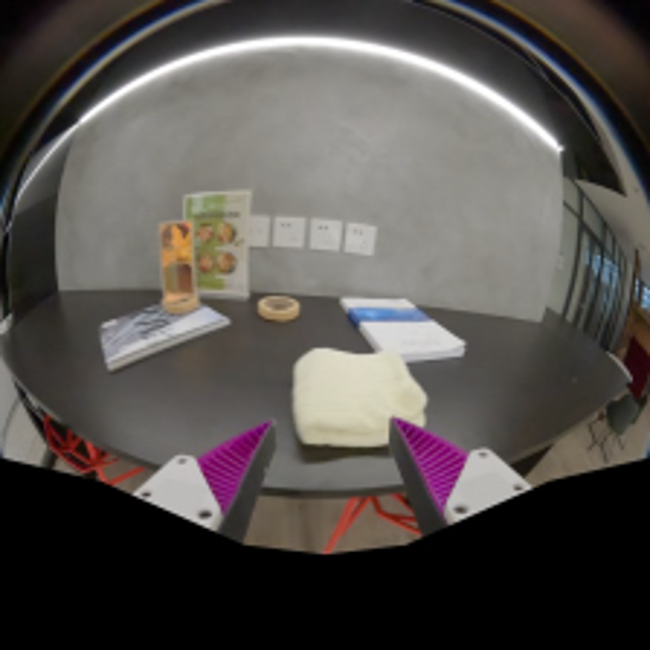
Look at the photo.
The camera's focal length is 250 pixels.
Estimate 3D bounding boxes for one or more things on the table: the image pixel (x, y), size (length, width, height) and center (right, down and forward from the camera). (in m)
1. cream folded towel: [338, 398]; [0.174, 0.167, 0.043]; [0.041, 0.101, 0.351] m

